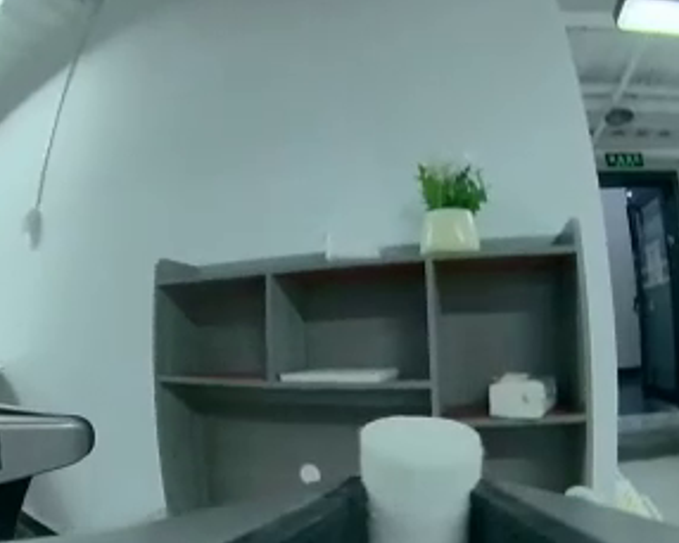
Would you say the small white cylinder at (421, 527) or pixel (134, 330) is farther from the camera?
pixel (134, 330)
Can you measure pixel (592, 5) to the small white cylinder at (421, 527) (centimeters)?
224.0 centimeters
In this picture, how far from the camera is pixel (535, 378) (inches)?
20.5 inches
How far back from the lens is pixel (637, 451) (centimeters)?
203.6 centimeters
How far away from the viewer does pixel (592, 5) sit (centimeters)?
131.6 centimeters
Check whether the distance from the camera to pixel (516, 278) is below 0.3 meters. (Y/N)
N
